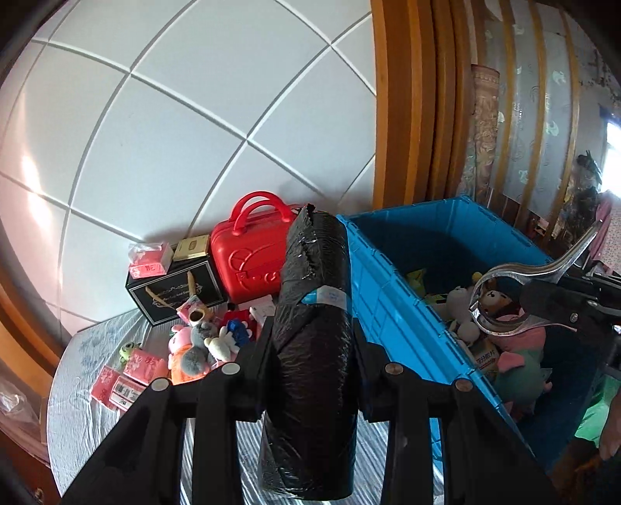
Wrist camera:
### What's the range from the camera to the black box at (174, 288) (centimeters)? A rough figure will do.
60 cm

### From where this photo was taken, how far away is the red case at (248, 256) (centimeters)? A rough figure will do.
60 cm

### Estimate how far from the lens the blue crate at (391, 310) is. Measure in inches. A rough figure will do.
13 in

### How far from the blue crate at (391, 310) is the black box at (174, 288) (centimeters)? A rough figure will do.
58 cm

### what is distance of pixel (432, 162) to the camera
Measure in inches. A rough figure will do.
32 in

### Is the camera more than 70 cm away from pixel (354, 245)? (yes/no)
no

